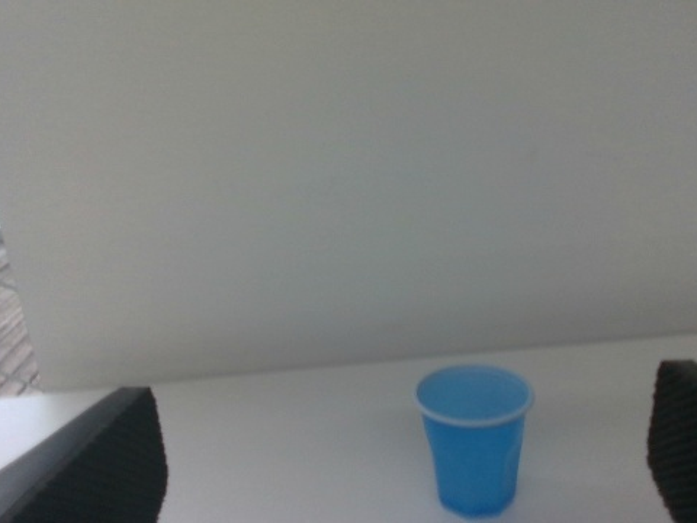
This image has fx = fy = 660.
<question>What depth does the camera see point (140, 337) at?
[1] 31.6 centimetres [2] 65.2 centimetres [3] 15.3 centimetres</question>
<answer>2</answer>
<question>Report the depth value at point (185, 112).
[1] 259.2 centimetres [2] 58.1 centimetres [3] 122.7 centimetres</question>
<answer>2</answer>
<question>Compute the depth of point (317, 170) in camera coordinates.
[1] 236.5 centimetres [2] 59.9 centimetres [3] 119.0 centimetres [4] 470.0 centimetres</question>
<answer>2</answer>
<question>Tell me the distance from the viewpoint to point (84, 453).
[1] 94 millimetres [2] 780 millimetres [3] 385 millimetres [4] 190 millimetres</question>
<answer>1</answer>
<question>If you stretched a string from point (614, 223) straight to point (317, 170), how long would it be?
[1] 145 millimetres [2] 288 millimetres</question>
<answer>2</answer>
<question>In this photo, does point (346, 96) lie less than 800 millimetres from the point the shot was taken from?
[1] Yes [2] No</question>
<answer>1</answer>
